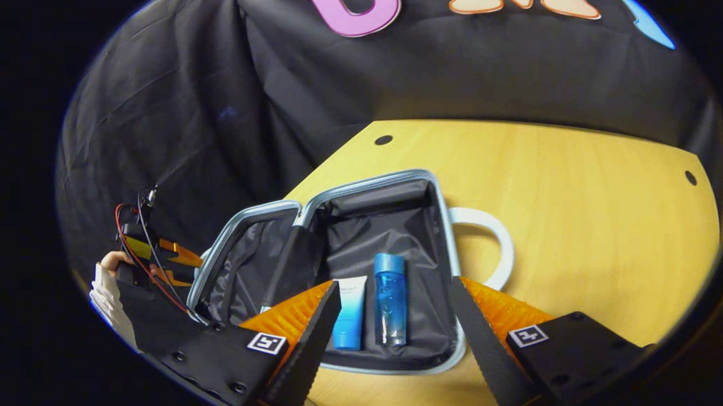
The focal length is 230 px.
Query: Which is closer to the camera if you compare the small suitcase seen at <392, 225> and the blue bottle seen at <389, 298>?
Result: blue bottle
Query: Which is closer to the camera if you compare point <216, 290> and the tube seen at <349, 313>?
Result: tube seen at <349, 313>
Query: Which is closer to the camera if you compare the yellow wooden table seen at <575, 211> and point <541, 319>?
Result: point <541, 319>
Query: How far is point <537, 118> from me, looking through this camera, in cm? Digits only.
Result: 40.3
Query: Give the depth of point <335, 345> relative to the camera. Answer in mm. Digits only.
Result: 228
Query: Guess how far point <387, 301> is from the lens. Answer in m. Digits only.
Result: 0.249
